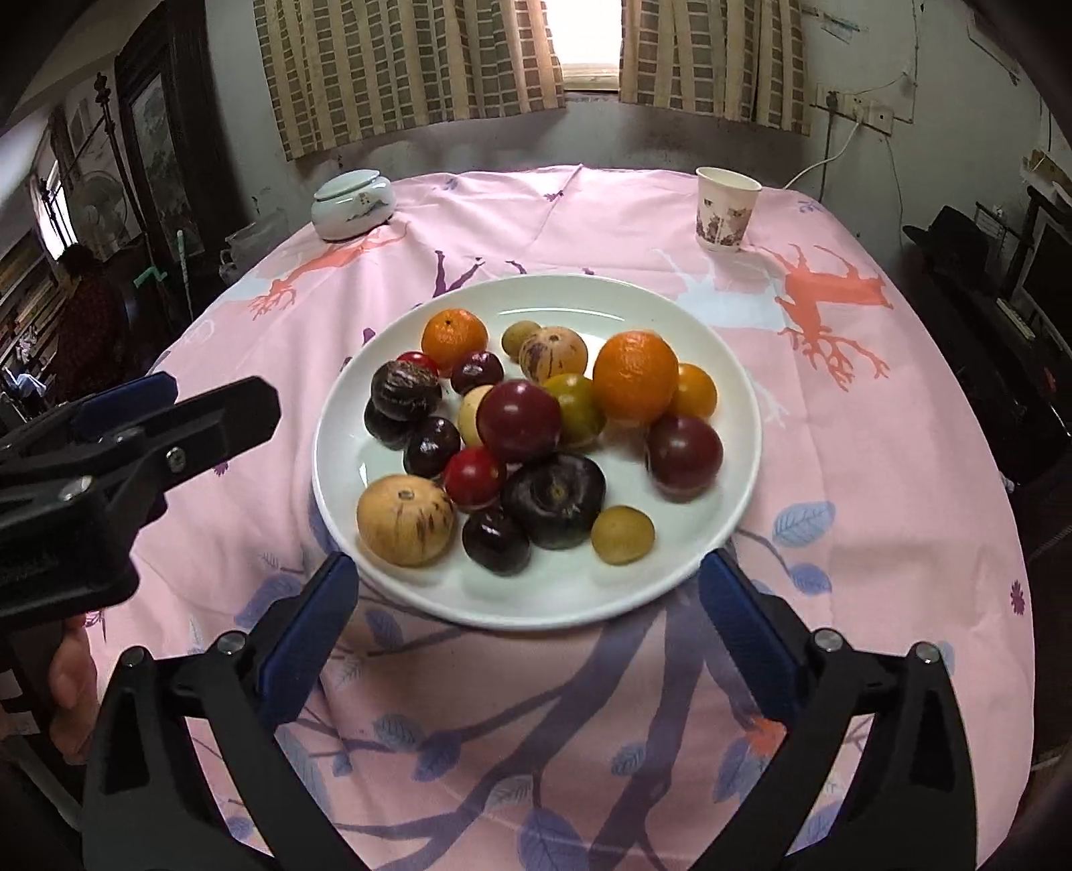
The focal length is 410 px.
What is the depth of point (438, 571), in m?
0.184
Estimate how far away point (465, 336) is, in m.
0.258
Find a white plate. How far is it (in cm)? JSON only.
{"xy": [563, 587], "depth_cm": 17.5}
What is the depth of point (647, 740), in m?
0.134
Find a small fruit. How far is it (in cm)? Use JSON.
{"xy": [403, 515], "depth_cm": 16.8}
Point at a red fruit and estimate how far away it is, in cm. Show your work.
Pixel: (474, 476)
Edge pixels: (455, 455), (493, 500)
Span in pixels = sqrt((493 - 455)^2 + (500 - 455)^2) = 59 px
Physical span ≈ 2.8 cm
Distance = focal length * physical span / span in pixels = 410 * 2.8 / 59 = 19.5 cm
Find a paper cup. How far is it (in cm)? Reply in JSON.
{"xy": [727, 195], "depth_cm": 32.1}
